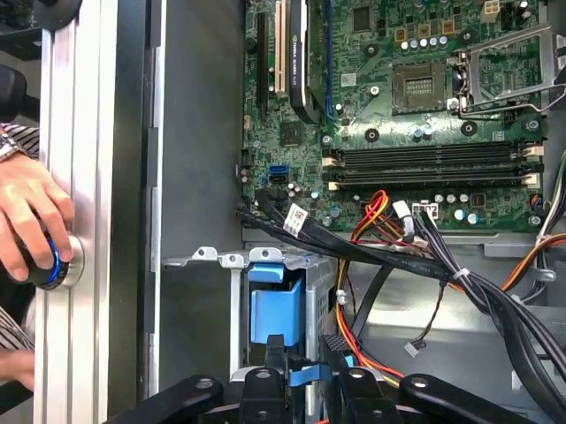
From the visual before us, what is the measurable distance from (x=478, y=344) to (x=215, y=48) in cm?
32.4

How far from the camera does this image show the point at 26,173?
401mm

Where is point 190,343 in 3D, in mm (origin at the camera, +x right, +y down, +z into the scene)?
(-64, 90, 248)

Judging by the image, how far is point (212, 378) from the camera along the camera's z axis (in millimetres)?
108

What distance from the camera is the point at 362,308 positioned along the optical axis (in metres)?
0.266

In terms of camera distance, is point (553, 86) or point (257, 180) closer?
point (553, 86)

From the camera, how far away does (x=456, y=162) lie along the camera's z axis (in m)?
0.268

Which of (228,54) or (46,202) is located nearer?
(228,54)

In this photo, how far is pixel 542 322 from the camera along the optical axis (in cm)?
21.4

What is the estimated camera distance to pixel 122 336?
17.9 centimetres

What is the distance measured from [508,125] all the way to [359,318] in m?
0.187

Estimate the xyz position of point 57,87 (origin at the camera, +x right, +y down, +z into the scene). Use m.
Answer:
(-0.282, -0.162, 0.440)

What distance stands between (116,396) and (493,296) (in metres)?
0.221

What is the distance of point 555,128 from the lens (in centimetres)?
26.6

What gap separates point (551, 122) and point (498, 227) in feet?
0.297

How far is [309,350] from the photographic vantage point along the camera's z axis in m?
0.177

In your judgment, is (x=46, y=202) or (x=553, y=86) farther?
(x=46, y=202)

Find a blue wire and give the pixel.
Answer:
(305, 374)
